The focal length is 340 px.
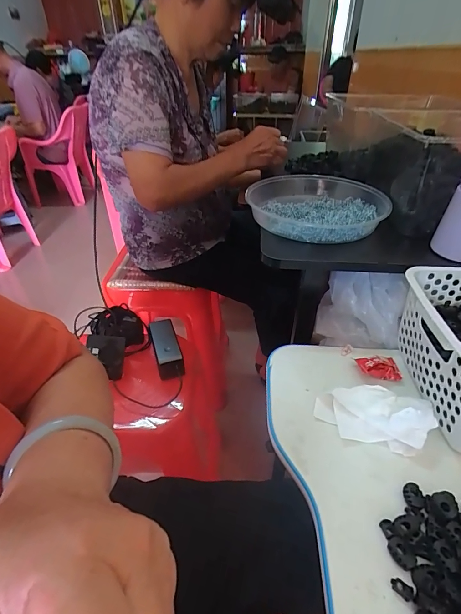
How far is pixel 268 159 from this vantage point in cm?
78.5

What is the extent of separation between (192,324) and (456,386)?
0.744 m

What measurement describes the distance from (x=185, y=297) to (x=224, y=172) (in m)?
0.386

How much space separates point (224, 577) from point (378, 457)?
263mm

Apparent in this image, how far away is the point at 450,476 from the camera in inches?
12.85

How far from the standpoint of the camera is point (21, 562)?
0.107 metres

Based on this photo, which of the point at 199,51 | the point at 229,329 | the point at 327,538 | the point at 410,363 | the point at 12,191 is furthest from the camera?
the point at 12,191

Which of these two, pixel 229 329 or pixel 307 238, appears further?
pixel 229 329

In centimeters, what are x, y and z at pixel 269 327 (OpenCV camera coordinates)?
(11.3, 6.0, 97.2)

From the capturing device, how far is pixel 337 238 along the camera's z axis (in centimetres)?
51.5

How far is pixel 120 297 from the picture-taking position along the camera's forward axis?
97.5cm

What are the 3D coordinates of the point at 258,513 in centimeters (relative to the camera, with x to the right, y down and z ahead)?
(3.8, 27.7, 45.0)

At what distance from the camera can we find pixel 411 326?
0.423 m

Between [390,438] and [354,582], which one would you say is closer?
[354,582]

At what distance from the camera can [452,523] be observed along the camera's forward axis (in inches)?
11.00

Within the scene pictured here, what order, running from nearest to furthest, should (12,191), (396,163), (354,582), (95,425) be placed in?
(95,425)
(354,582)
(396,163)
(12,191)

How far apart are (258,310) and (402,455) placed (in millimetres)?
649

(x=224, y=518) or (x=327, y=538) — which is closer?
(x=327, y=538)

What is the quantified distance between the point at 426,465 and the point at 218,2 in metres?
0.998

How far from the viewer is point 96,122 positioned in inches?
30.45

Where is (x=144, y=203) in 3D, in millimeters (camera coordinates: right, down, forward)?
(-174, -210, 680)

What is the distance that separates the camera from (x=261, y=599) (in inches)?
16.30

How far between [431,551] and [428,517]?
3.0 cm
